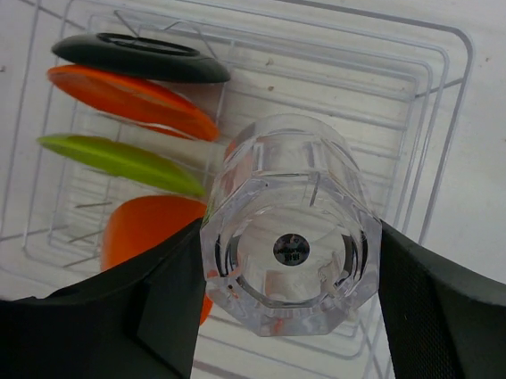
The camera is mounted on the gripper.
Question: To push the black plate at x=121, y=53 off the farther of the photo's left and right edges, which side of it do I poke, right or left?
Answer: Left.

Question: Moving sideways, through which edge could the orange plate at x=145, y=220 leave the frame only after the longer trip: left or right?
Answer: Right.

